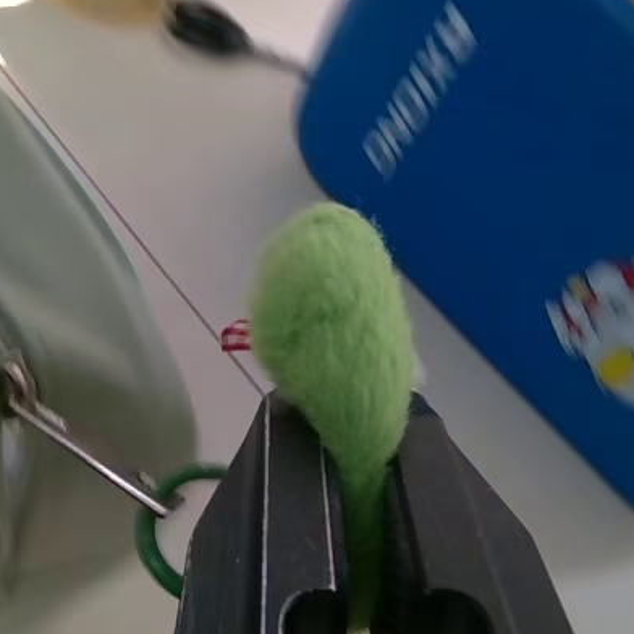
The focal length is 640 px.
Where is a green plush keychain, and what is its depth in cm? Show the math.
Location: (333, 316)
Edge pixels: (304, 209), (380, 556)
Size in pixels = √((380 - 304)² + (556 - 209)²) = 355 px
Real size ≈ 4.2 cm
Depth = focal length × real size / size in pixels = 640 × 4.2 / 355 = 7.6 cm
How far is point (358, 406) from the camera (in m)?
0.069
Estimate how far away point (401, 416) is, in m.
0.071
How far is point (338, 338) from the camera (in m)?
0.071
